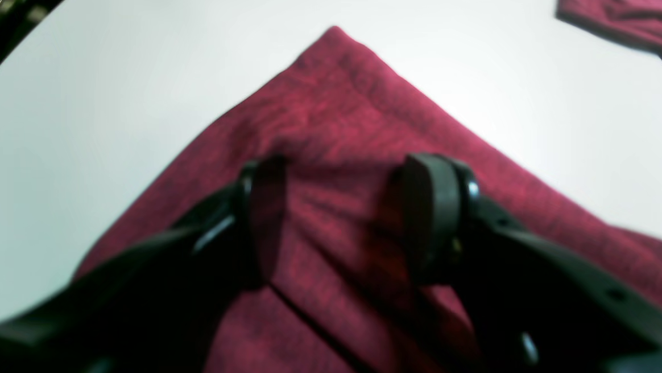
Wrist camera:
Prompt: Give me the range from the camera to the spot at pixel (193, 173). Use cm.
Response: 12.5 centimetres.

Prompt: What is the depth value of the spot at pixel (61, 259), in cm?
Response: 11.0 centimetres.

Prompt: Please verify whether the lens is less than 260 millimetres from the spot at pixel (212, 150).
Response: Yes.

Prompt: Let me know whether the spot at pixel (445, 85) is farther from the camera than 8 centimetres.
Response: Yes.

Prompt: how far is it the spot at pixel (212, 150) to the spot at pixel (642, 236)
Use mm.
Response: 178 millimetres.

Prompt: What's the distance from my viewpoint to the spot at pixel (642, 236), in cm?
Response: 11.6 centimetres.

